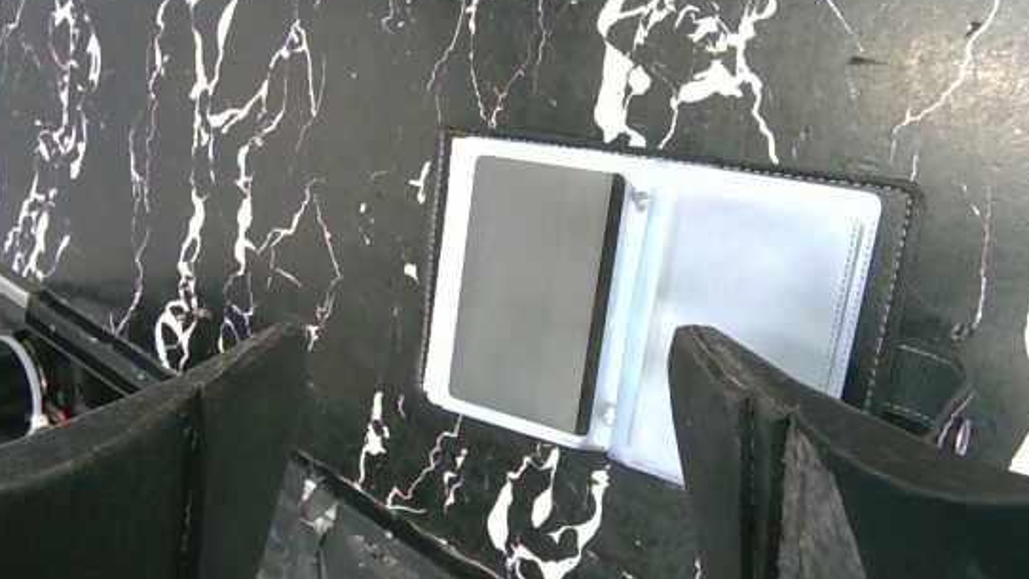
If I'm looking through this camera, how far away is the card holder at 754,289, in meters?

It's about 0.215 m away.

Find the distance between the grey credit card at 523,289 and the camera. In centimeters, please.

That's 24.9 cm.

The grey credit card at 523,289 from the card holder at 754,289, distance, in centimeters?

Approximately 7.5 cm.

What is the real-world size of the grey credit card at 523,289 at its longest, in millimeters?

It's about 84 mm long.

